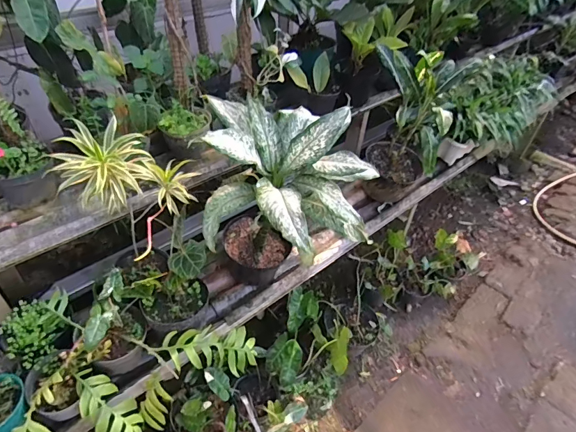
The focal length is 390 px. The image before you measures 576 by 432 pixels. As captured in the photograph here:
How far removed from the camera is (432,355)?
169.7cm

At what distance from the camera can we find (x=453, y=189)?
2.765m

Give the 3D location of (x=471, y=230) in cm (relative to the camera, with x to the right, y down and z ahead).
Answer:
(111.8, 8.6, 243.6)

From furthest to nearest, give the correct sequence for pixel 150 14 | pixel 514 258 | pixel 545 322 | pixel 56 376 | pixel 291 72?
pixel 514 258 > pixel 545 322 > pixel 291 72 > pixel 150 14 > pixel 56 376

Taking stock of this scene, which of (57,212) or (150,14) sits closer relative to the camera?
(57,212)

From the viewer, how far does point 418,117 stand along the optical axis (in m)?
1.561

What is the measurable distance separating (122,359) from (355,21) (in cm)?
147.7

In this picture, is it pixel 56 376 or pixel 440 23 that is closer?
pixel 56 376

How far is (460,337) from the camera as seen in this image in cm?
176.8

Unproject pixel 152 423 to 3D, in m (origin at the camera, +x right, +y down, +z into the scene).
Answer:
(-0.353, 0.537, 0.999)

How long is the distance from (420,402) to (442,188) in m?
1.553

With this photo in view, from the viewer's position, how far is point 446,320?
186.1 centimetres

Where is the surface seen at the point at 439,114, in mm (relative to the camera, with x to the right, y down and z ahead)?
(525, -352, 1376)

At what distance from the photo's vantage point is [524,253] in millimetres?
2260

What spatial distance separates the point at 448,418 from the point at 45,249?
4.924 feet

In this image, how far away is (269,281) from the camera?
4.500ft

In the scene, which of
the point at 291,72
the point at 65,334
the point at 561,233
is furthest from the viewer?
the point at 561,233

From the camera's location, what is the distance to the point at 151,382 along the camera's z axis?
3.267ft

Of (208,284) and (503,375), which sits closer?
(208,284)

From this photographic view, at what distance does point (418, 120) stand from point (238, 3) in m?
0.823

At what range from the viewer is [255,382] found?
1459 millimetres

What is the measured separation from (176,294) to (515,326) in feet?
5.114

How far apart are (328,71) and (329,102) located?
0.119m
